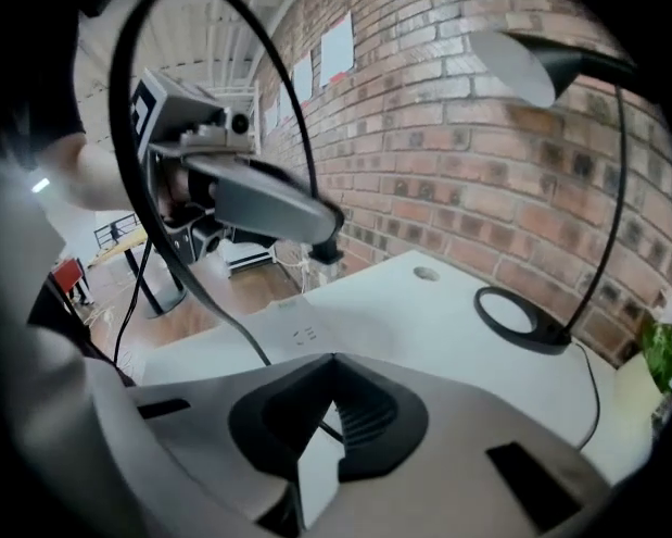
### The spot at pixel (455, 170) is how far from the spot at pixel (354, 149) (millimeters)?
approx. 342 mm

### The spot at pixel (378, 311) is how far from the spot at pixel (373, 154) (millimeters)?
approx. 456 mm

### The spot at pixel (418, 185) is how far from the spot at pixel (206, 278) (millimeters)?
approx. 2074 mm

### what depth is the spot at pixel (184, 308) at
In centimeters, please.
approx. 116.0 cm

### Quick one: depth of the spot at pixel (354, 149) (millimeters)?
approx. 483 mm

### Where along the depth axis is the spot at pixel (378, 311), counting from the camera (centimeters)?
approx. 23.7 cm

